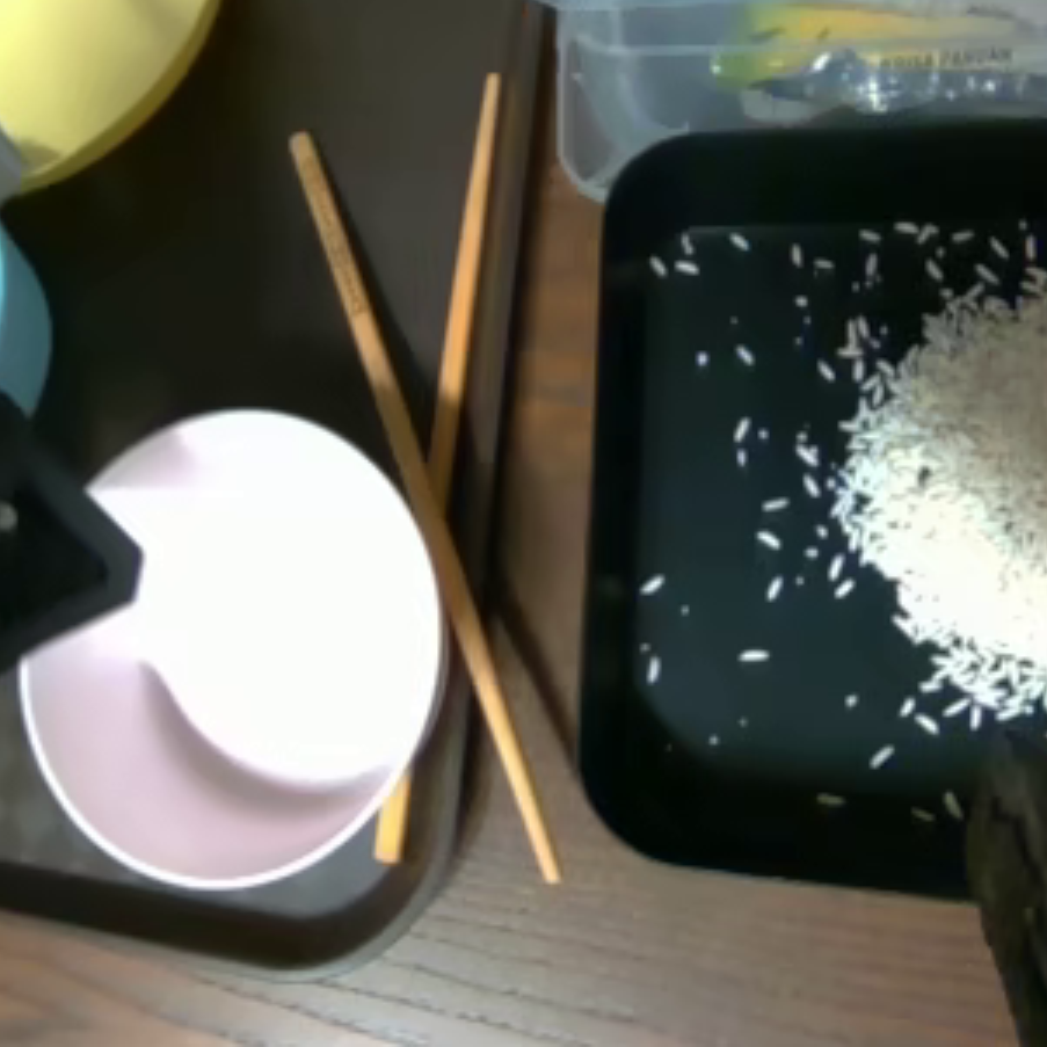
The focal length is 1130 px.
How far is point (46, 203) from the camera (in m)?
0.397
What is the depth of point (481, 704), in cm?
30.8
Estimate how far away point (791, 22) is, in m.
0.262
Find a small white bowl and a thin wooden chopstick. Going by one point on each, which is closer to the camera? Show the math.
Small white bowl: at (227, 711), depth ~ 33.0 cm
Thin wooden chopstick: at (307, 158), depth ~ 36.9 cm
Comparison: 33.0 < 36.9
Closer to the camera: small white bowl
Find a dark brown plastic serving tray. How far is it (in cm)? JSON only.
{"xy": [377, 15], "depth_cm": 38.2}
